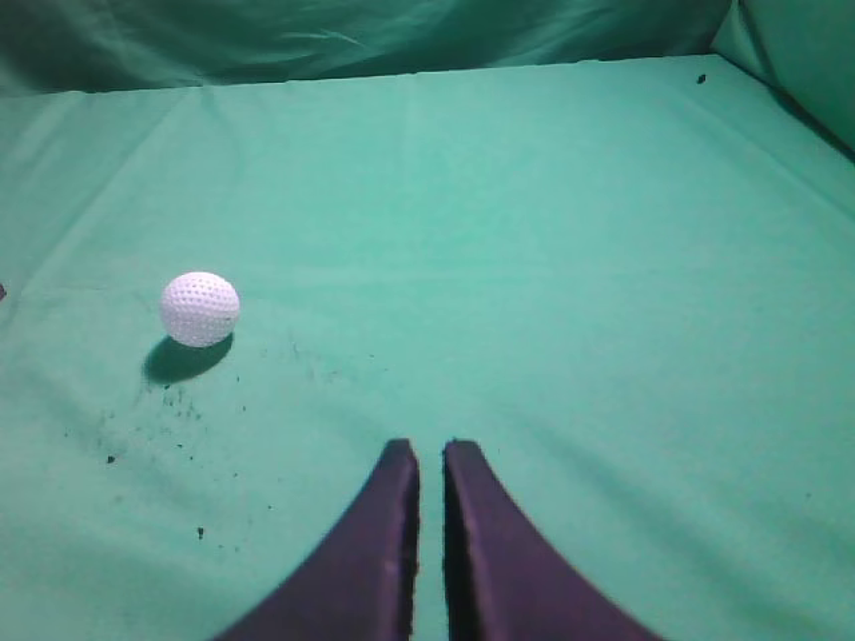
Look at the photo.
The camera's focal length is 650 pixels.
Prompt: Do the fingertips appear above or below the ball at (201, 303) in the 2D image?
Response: below

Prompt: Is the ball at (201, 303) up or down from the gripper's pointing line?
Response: down

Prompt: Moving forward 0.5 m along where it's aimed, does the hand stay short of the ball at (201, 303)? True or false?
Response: false

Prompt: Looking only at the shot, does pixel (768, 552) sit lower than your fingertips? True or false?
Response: true

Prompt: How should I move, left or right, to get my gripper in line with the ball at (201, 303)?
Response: left

